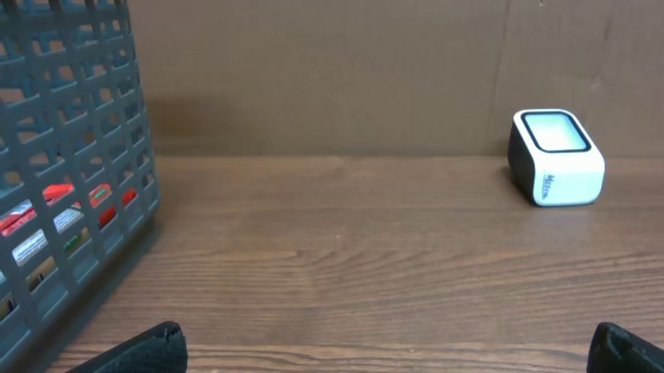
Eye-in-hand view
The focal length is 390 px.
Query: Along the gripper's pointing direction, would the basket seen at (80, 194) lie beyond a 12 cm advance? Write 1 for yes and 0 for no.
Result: 1
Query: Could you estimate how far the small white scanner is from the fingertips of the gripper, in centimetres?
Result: 42.9
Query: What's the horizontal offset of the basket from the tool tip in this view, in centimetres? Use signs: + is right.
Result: -23.4
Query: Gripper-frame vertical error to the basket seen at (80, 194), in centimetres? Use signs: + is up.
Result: -4.9
